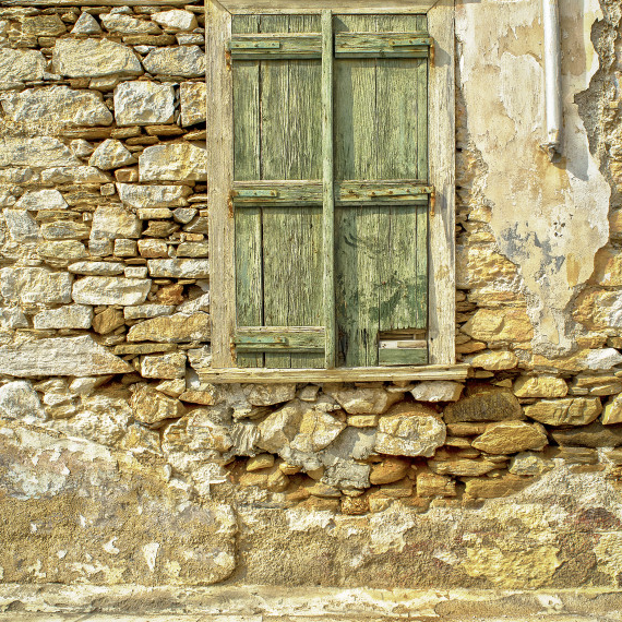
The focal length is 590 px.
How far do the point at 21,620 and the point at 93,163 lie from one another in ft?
6.99

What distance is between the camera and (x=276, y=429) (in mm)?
2790

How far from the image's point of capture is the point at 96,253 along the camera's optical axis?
9.11 ft

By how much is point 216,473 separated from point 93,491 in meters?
0.60

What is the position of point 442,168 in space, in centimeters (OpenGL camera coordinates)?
(61, 66, -276)

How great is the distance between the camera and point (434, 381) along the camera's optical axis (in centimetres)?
281

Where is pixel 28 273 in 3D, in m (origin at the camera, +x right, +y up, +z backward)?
(-1.34, 0.18, -2.78)

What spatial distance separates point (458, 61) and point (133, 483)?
8.26 feet

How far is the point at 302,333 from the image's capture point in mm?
2778

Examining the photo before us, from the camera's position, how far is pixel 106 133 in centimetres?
277

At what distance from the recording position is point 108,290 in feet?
9.11

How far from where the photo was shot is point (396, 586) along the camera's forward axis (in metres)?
2.84

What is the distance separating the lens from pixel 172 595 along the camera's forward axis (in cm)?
278

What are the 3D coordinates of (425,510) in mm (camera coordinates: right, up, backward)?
(545, -952, -2841)

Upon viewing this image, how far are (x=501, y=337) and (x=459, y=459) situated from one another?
0.62m

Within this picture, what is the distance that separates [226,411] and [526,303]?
151 centimetres

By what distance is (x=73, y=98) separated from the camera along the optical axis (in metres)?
2.75

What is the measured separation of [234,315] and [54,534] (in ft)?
4.47
